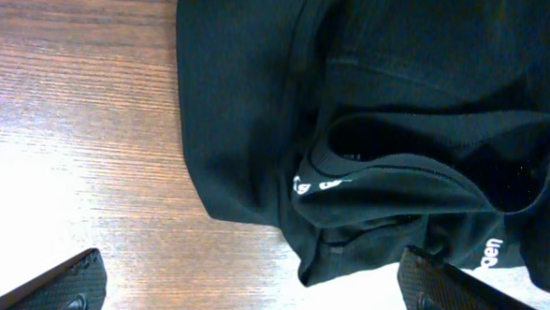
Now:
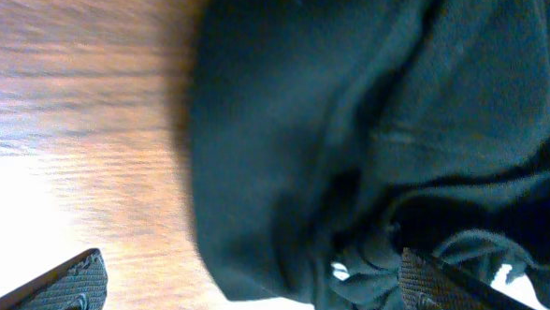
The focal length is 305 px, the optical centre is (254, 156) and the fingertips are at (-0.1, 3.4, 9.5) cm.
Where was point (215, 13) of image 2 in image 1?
out of view
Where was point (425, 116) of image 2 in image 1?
[367, 40]
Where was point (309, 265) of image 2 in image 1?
[275, 184]
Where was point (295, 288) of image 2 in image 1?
[263, 206]
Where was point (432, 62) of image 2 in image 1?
out of view
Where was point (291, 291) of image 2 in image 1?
[260, 209]
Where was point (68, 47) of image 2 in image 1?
out of view
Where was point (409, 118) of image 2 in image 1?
[354, 41]
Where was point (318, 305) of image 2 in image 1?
[284, 227]
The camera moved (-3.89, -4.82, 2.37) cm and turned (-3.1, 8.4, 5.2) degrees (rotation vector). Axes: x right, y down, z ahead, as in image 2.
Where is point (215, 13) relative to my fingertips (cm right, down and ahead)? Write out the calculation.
Match in image 1: out of view, so can't triangulate
Estimated depth ≈ 10.1 cm
Right of the camera = (x − centre x) × depth ÷ focal length = (215 − 254) × 10.1 ÷ 305 = -1.3 cm
Down from the camera = (y − centre y) × depth ÷ focal length = (13 − 156) × 10.1 ÷ 305 = -4.7 cm
From the fingertips = (right, down, depth) − fingertips = (-1.3, -4.7, 10.1) − (-0.1, 3.4, 9.5) = (-1.2, -8.1, 0.6) cm
Between the fingers? no
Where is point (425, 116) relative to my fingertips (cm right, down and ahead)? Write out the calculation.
Match in image 1: (367, 40)
Lens distortion: small
Without the rotation = (367, 40) rotated by (3.1, -8.4, -5.2) degrees = (309, 18)
Shift in x = 309 − 425 = -116 px
Pixels from centre = 309 − 254 = 55 px
Depth = (focal length × move right − pixels from centre × move ahead) ÷ shift = (305 × (-3.89) − 55 × 2.37) ÷ (-116) = (-1186.45 − 130.35) ÷ (-116) = -1316.8 ÷ (-116) = 11.4 cm
Right of the camera = (x − centre x) × depth ÷ focal length = (425 − 254) × 11.4 ÷ 305 = 6.4 cm
Down from the camera = (y − centre y) × depth ÷ focal length = (116 − 156) × 11.4 ÷ 305 = -1.5 cm
From the fingertips = (right, down, depth) − fingertips = (6.4, -1.5, 11.4) − (-0.1, 3.4, 9.5) = (6.5, -4.9, 1.9) cm
Between the fingers? no
